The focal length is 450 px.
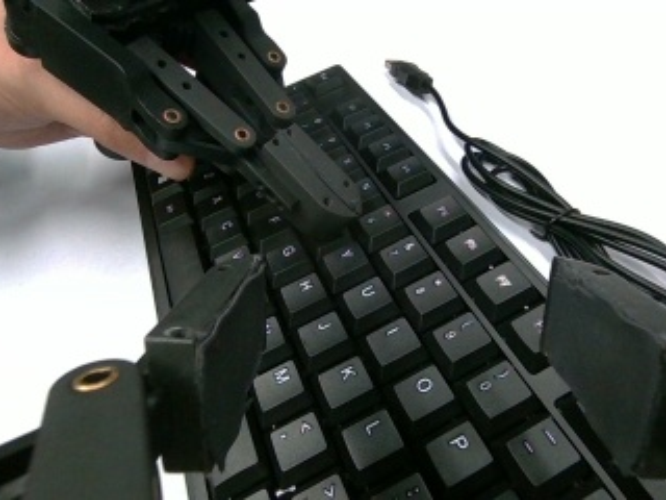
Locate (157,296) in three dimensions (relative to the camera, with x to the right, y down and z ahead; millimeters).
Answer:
(-70, 19, 186)

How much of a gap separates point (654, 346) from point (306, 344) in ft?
0.34

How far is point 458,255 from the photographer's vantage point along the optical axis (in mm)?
156

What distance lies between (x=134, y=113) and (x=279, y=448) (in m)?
0.12

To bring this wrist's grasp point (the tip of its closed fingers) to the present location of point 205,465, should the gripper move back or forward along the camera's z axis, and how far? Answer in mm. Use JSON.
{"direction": "back", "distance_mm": 44}

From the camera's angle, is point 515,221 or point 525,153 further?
point 525,153

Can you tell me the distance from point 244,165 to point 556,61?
198 mm

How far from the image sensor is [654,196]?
17.9cm

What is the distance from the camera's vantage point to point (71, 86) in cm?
16.0

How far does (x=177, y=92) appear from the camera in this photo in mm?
156

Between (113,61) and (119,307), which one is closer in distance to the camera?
(113,61)

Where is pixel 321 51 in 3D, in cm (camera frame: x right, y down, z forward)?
(-0.7, -13.8, 31.4)

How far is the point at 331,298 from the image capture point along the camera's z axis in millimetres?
165

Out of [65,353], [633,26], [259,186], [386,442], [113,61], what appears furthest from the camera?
[633,26]

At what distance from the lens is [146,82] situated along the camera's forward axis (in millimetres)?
153

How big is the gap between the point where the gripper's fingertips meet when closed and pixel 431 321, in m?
0.04

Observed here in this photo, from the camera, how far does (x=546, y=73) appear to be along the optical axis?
0.25 m

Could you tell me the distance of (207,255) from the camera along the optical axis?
0.20 meters

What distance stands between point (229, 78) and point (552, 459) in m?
0.17

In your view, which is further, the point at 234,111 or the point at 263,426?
the point at 234,111

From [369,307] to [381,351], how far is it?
0.02 meters

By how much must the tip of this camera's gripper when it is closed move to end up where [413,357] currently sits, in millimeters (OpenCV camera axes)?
(9, 27, 27)

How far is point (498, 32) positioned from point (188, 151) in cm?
22.6

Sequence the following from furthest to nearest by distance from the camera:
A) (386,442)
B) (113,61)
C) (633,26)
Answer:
(633,26) → (113,61) → (386,442)

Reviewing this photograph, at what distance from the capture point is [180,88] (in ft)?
0.52

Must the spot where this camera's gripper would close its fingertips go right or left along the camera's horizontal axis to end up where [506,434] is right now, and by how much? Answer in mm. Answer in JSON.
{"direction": "right", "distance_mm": 32}

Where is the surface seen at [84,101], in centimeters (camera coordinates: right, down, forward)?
(-9.1, -5.5, 17.1)
